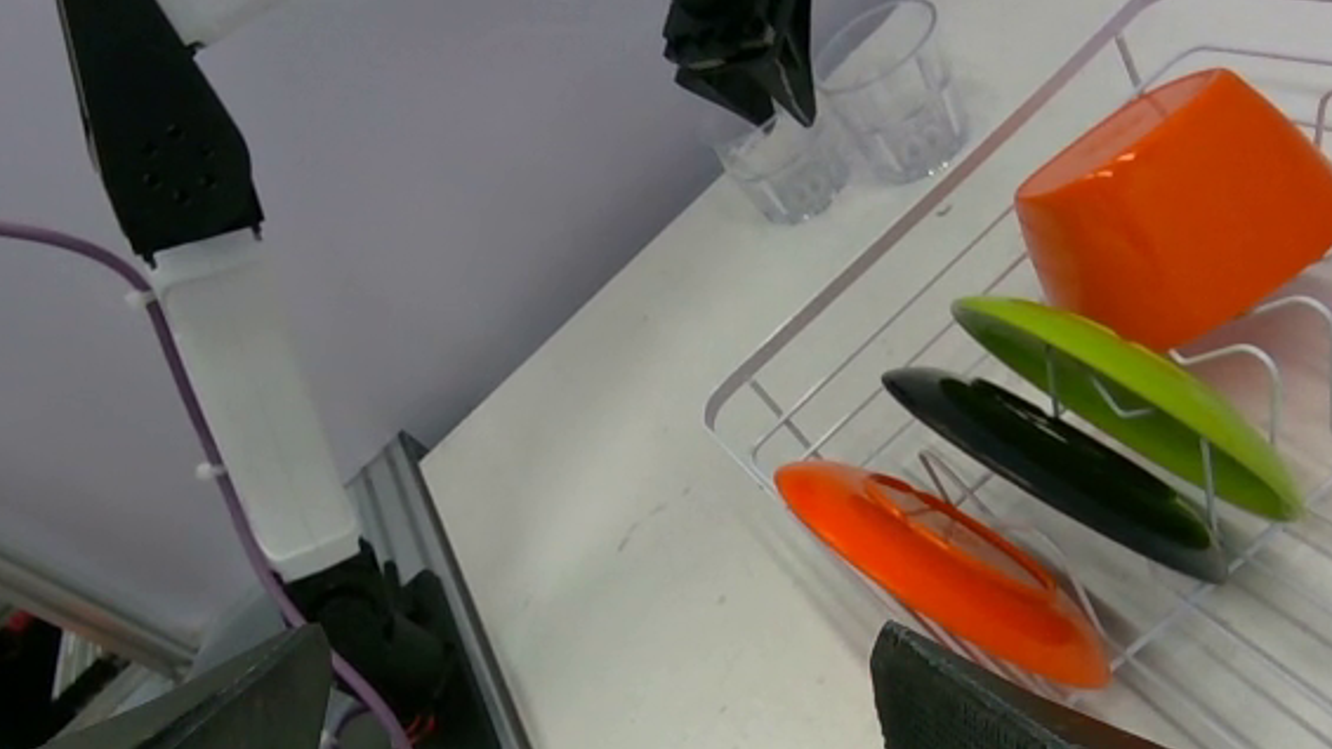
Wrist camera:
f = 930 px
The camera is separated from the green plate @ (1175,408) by 296 mm.
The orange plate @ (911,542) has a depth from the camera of 330 mm.
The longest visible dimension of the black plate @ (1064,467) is 133 mm.
